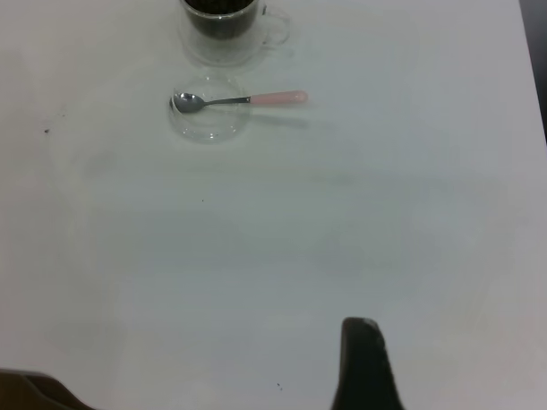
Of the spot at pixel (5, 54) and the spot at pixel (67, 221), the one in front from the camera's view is the spot at pixel (67, 221).
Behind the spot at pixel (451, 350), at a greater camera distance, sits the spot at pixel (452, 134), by ten centimetres.
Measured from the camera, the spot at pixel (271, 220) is fifty-two centimetres away.
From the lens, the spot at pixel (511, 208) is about fifty-three centimetres away.
